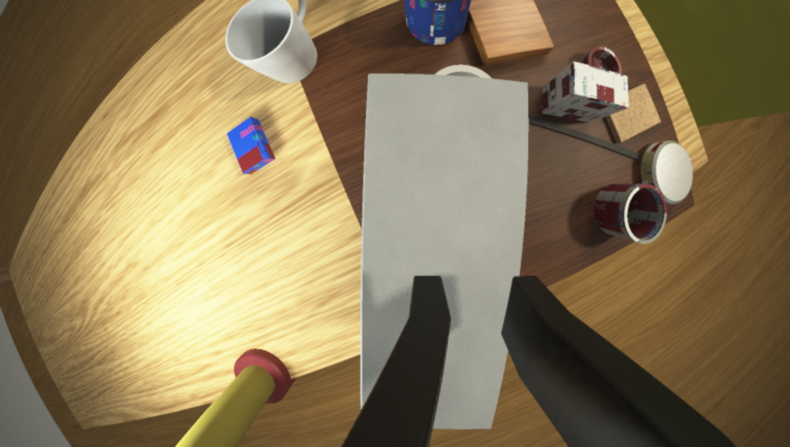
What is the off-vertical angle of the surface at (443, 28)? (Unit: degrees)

approx. 0 deg

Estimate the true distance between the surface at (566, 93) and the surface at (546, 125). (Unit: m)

approx. 0.07m

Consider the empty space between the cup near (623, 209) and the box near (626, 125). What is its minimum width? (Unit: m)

approx. 0.05m

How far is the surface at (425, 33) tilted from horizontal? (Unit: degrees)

approx. 90 deg

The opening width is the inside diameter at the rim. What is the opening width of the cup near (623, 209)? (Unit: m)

approx. 0.06m

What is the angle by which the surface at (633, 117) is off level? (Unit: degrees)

approx. 0 deg

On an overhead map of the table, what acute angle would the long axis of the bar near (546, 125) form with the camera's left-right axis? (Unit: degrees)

approx. 12 deg

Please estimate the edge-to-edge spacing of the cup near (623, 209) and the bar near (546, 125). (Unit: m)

approx. 0.04m

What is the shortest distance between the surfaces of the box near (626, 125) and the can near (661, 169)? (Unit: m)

approx. 0.02m

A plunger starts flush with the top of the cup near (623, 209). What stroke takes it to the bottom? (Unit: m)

approx. 0.06m

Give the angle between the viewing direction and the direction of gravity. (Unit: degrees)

approx. 8 deg

